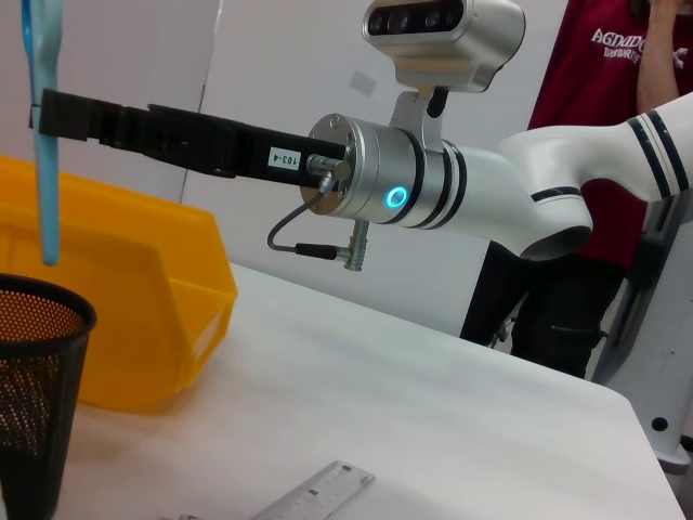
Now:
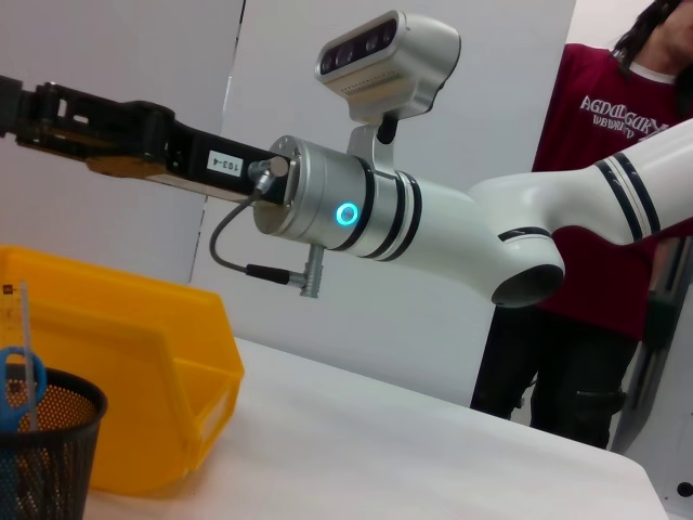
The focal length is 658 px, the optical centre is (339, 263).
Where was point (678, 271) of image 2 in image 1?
[671, 211]
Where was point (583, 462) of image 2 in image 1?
[572, 393]
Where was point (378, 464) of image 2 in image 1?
[371, 389]
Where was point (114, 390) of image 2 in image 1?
[105, 305]
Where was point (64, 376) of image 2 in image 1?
[49, 287]
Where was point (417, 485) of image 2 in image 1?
[409, 411]
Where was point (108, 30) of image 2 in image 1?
out of view
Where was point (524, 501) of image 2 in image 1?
[515, 429]
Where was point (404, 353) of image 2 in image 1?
[398, 282]
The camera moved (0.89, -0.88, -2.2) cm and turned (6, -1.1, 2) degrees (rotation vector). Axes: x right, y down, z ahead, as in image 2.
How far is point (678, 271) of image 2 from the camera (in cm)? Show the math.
Match in image 1: (671, 211)
Lens distortion: small
Without the rotation = (671, 211) rotated by (-6, 1.1, -2) degrees = (685, 268)
Shift in x = 685 - 678 = 7 px, too small to triangulate
Depth: about 193.7 cm
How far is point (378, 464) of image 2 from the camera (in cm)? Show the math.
Match in image 1: (371, 389)
Lens distortion: small
Without the rotation = (371, 389) rotated by (-6, 1.1, -2) degrees = (390, 461)
Shift in x = 390 - 378 = 12 px
Pixels from centre = 390 - 339 = 51 px
Depth = (focal length * move right - pixels from centre * move ahead) / shift = (658 * 0.89 - 51 * (-2.2)) / 12 = (585.62 - (-112.2)) / 12 = 697.82 / 12 = 58.2 cm
